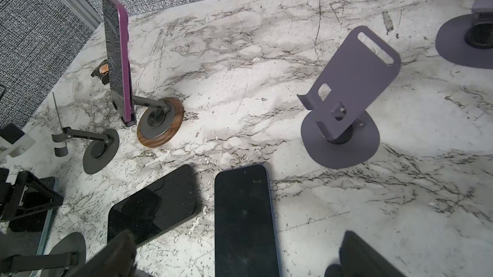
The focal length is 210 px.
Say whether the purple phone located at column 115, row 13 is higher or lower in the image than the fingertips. In the image, the purple phone located at column 115, row 13 appears higher than the fingertips.
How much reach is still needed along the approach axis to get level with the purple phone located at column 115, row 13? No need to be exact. Looks like 21 cm.
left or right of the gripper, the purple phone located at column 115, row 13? The purple phone located at column 115, row 13? left.
